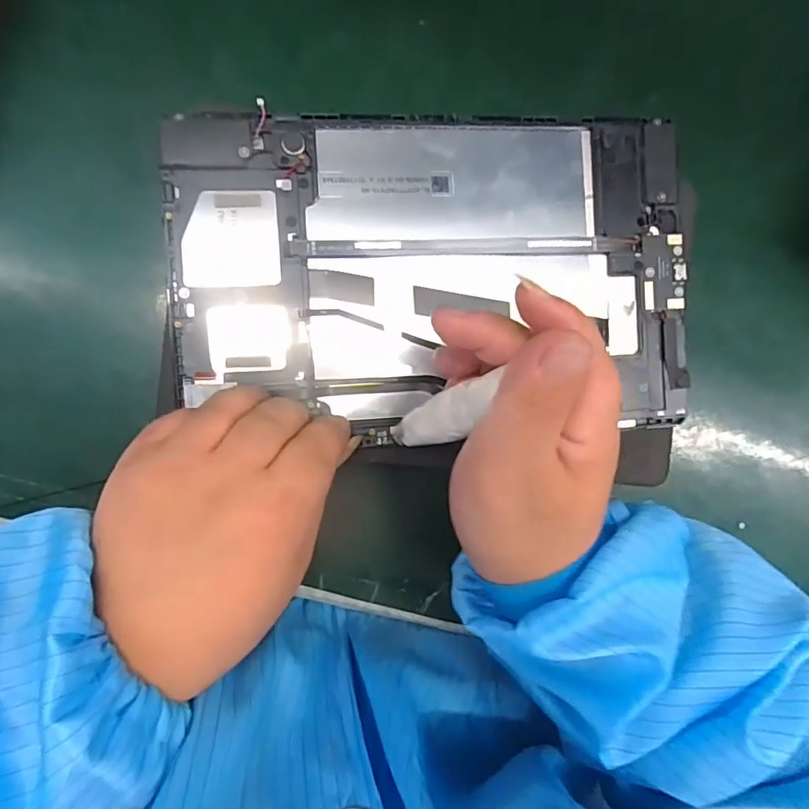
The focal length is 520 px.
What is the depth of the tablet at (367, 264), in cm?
24.0
